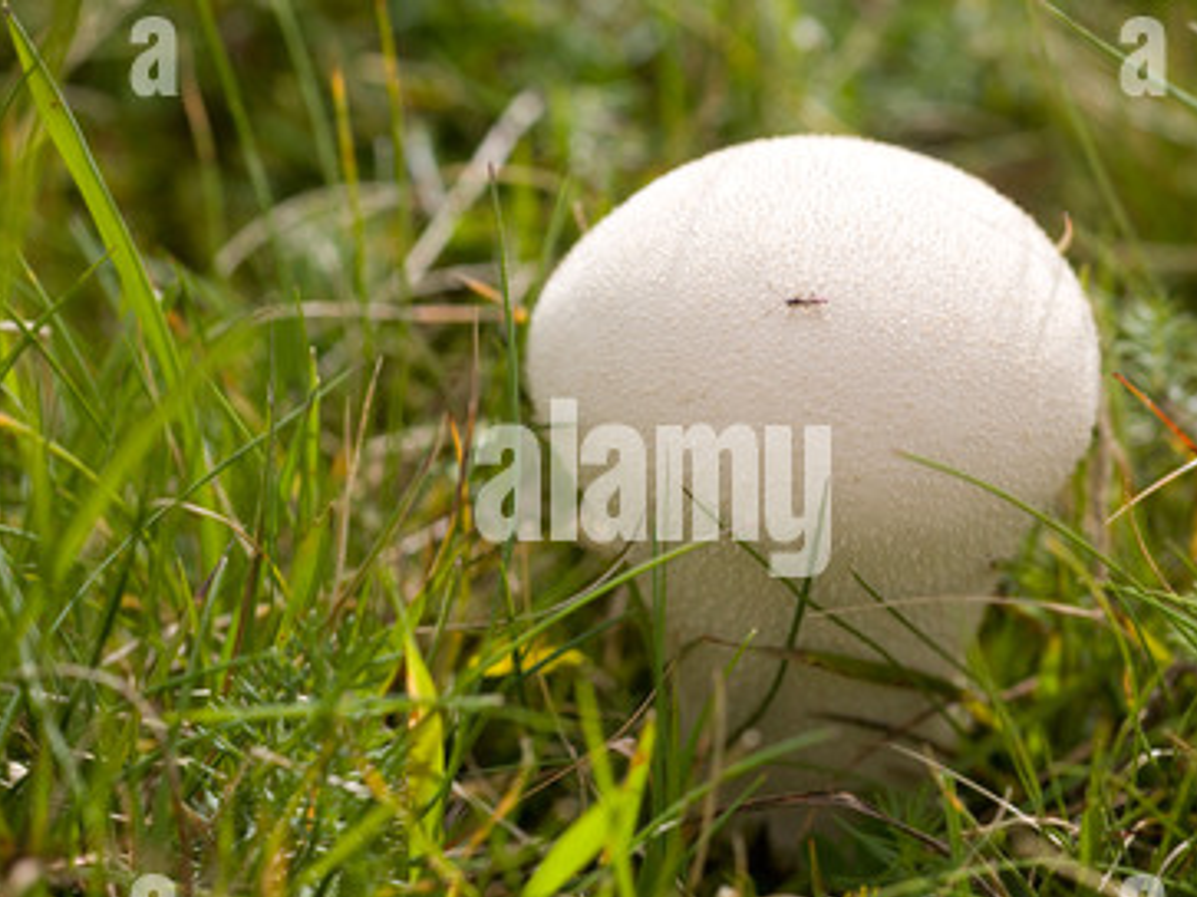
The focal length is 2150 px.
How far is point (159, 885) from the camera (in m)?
0.240
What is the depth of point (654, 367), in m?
0.259
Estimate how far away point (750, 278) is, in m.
0.259
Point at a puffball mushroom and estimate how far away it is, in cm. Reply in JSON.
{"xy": [852, 361], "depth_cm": 25.5}
